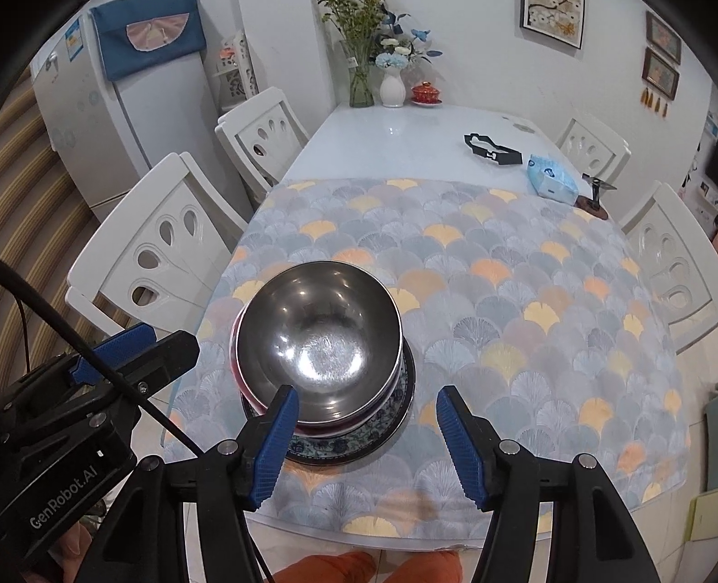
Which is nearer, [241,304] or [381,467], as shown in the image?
[381,467]

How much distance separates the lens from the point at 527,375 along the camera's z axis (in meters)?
0.262

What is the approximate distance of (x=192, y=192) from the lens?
477 mm

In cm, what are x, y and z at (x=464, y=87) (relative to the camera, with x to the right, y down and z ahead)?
(39.7, -80.9, 82.6)

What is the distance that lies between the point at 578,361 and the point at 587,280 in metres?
0.151

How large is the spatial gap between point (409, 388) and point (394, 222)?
0.266 metres

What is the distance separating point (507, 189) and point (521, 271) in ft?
0.805

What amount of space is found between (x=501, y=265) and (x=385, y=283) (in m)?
0.169

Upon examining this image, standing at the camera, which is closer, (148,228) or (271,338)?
(271,338)

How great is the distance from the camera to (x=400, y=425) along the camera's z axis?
22.8 centimetres

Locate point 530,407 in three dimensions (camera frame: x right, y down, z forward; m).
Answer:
(0.182, 0.119, 0.240)

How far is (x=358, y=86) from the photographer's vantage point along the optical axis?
0.828 meters

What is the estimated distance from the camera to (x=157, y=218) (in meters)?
0.391

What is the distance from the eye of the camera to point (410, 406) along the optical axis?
258 millimetres

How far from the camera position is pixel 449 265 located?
1.195 feet

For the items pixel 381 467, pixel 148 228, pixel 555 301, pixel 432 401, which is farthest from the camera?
pixel 148 228

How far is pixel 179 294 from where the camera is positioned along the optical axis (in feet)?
1.423
